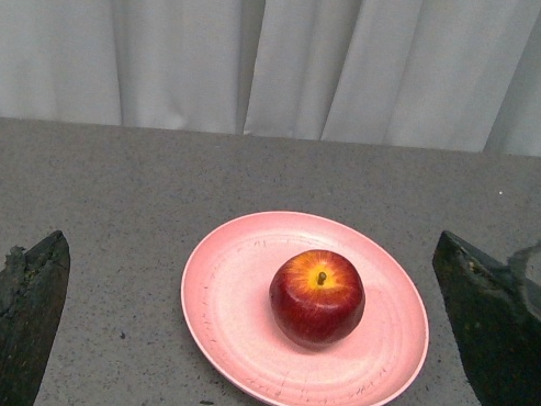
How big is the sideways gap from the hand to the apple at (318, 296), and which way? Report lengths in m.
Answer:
0.081 m to the right
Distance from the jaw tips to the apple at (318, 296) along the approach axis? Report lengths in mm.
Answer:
174 mm
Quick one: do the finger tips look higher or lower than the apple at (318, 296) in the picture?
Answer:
higher
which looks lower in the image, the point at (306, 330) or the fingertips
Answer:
the point at (306, 330)
